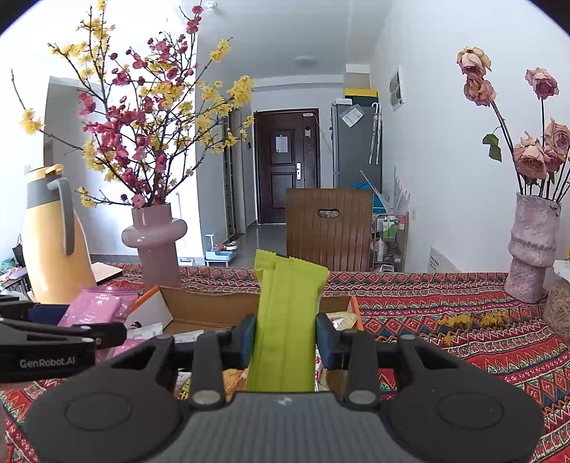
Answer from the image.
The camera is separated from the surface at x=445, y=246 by 121.0 cm.
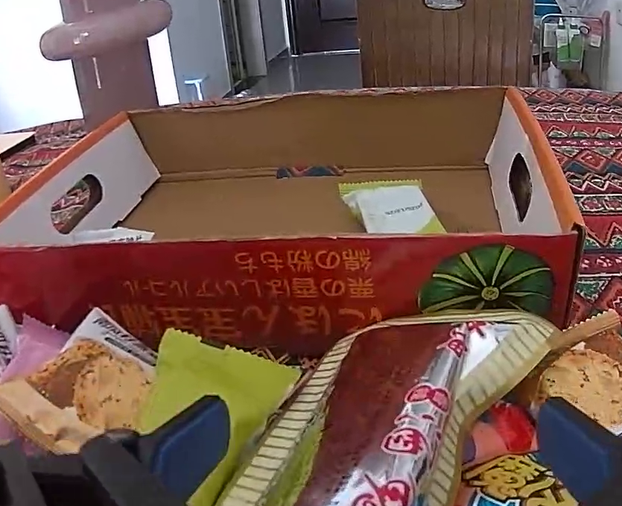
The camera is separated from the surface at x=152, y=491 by 7.3 cm.
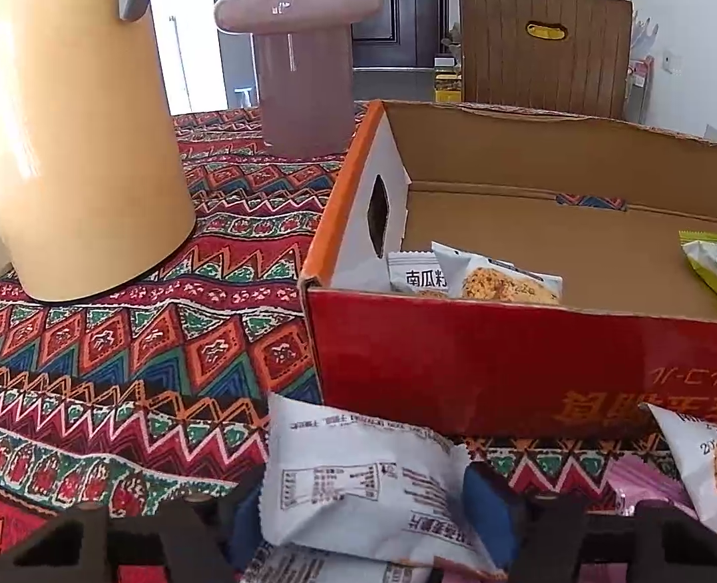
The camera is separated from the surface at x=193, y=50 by 241.6 cm.
